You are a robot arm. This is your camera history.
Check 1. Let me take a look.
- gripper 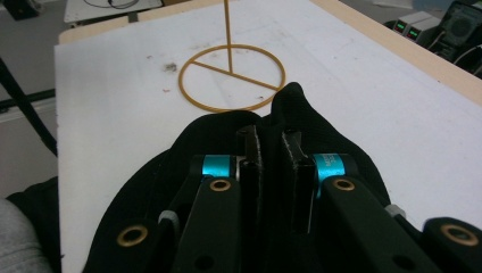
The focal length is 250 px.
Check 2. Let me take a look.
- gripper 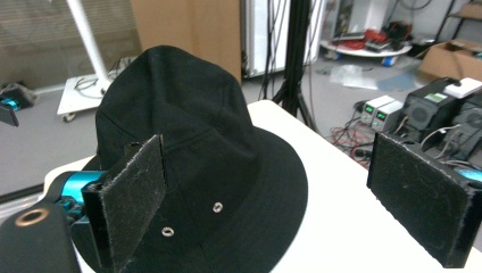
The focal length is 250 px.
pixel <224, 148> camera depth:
20.7 cm
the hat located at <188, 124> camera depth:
19.6 cm
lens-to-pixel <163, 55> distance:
22.7 cm
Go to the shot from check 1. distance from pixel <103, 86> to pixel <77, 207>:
19.5 cm
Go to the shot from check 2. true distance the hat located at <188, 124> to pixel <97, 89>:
222.9 cm
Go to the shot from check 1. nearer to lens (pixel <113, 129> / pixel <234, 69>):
pixel <113, 129>
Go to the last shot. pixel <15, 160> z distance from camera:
150.2 cm
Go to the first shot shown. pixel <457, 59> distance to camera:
126.4 cm
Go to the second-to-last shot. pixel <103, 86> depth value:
36.7 cm
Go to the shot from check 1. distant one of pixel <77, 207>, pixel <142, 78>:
pixel <142, 78>
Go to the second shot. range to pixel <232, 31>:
194.6 cm
